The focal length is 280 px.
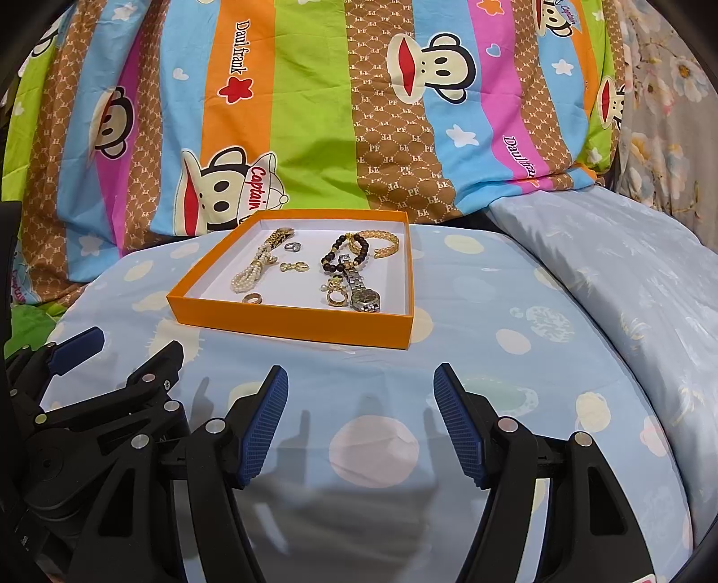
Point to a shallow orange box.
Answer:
[287,319]

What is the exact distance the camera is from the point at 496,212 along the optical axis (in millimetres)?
369

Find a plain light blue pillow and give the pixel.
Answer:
(605,251)

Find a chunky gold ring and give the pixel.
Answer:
(335, 296)

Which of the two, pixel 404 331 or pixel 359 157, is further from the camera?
pixel 359 157

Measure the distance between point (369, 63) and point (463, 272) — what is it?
0.458 m

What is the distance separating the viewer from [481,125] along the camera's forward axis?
435 mm

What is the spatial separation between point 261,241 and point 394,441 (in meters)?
0.292

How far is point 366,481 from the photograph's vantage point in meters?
0.122

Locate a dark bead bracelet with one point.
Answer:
[346,255]

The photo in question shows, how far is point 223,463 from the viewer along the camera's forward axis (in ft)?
0.201

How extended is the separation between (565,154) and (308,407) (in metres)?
0.705

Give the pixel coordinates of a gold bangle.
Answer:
(385, 241)

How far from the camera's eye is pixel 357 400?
16.3 centimetres

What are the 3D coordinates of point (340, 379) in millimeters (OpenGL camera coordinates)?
(-13, -50, -176)

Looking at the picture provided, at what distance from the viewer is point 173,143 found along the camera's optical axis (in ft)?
1.199

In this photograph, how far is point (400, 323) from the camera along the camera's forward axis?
18.1cm

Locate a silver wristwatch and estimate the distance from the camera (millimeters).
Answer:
(364,296), 236 millimeters

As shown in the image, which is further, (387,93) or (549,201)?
(387,93)

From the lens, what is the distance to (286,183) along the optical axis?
0.429m

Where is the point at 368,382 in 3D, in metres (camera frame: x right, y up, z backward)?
(0.005, -0.052, -0.173)

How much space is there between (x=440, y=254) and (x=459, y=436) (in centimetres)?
25.5

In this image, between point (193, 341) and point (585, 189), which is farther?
point (585, 189)
